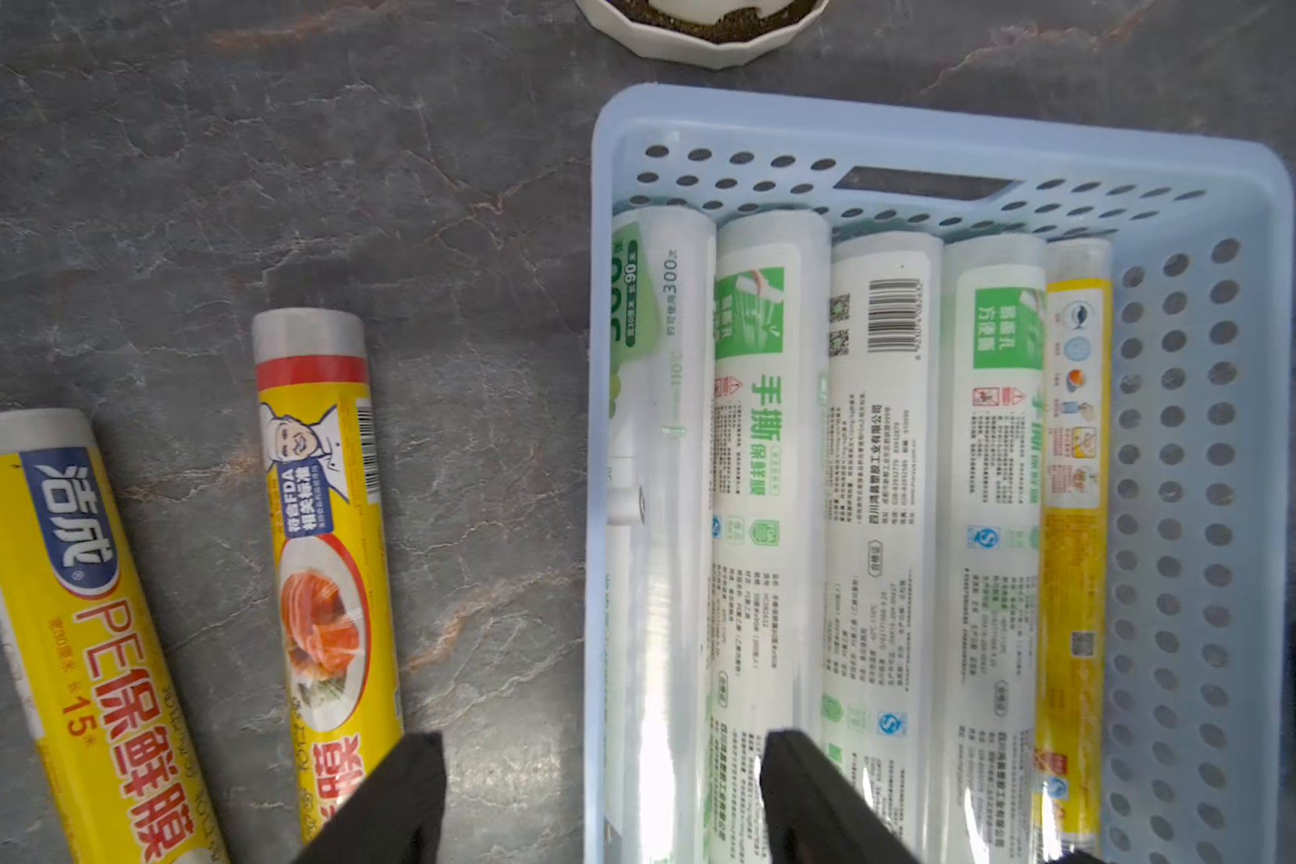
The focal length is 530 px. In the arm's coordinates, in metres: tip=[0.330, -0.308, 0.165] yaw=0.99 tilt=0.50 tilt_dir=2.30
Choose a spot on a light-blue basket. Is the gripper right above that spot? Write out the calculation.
Light-blue basket: pixel (1187, 200)
Spot straight below the gripper: (544, 582)
Gap right in the picture: about 0.230 m
Gap up in the picture: about 0.141 m
Picture right, in the arm's axes = (cos(yaw), sin(yaw)) = (cos(0.99), sin(0.99)) = (0.549, 0.836)
Picture up, in the arm's axes = (-sin(yaw), cos(yaw)) = (-0.836, 0.549)
Move = gap right * picture right + gap up * picture up = 0.230 * (0.549, 0.836) + 0.141 * (-0.836, 0.549) = (0.008, 0.270) m
New position = tip + move = (0.330, -0.308) + (0.008, 0.270) = (0.338, -0.038) m
Distance to move = sqrt(0.008^2 + 0.270^2) = 0.270 m
Lined up (within 0.02 m)? 0.270 >= 0.02, so no
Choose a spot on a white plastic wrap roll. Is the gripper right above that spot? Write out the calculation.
White plastic wrap roll: pixel (776, 245)
Spot straight below the gripper: (544, 582)
Gap right in the picture: about 0.084 m
Gap up in the picture: about 0.128 m
Picture right, in the arm's axes = (cos(yaw), sin(yaw)) = (cos(0.99), sin(0.99)) = (0.549, 0.836)
Picture up, in the arm's axes = (-sin(yaw), cos(yaw)) = (-0.836, 0.549)
Move = gap right * picture right + gap up * picture up = 0.084 * (0.549, 0.836) + 0.128 * (-0.836, 0.549) = (-0.061, 0.140) m
New position = tip + move = (0.330, -0.308) + (-0.061, 0.140) = (0.269, -0.168) m
Distance to move = sqrt((-0.061)^2 + 0.140^2) = 0.153 m
Lined up (within 0.02 m)? 0.153 >= 0.02, so no
